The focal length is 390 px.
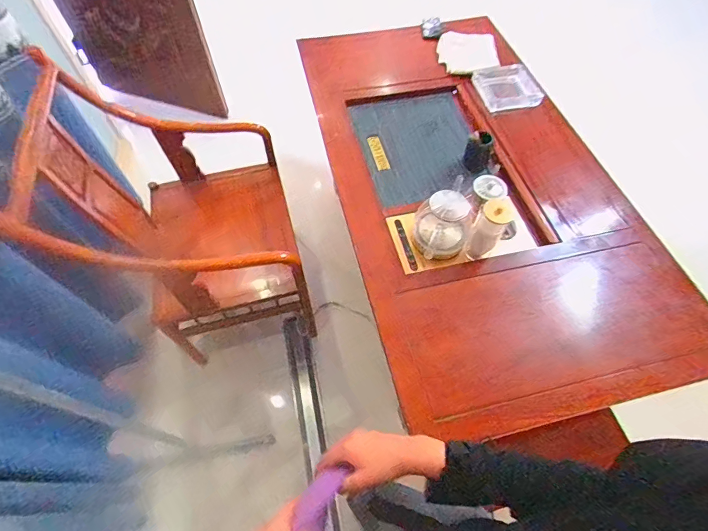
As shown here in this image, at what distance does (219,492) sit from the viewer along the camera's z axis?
1297 millimetres

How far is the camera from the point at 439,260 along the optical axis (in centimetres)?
102.3

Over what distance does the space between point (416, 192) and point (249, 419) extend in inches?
39.73

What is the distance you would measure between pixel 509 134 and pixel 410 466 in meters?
1.253

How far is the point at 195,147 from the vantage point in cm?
134.6

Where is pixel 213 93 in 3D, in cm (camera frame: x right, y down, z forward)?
(-75.9, -93.0, 213.4)

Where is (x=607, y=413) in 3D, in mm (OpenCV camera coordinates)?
(524, 307, 817)

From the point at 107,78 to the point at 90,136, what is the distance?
122.4cm

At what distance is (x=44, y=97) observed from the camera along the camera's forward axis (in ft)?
3.077

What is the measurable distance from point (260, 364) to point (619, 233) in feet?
4.103

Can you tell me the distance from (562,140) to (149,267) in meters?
1.299

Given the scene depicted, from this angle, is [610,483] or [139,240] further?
[139,240]

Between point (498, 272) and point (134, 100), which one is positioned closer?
point (498, 272)

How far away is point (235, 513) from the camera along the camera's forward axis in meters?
1.293

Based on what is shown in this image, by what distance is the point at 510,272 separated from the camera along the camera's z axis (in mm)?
977

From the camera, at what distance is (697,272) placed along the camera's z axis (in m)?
1.564

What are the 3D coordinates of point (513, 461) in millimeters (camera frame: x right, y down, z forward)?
(191, 235, 473)

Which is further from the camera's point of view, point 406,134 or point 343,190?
point 406,134

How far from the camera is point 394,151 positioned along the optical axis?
4.209ft

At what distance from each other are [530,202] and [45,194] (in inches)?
49.72

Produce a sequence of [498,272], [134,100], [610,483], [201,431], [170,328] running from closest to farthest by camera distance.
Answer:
[610,483], [498,272], [170,328], [201,431], [134,100]

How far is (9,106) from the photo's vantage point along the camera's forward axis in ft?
3.266

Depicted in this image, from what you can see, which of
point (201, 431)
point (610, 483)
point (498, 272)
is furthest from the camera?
point (201, 431)
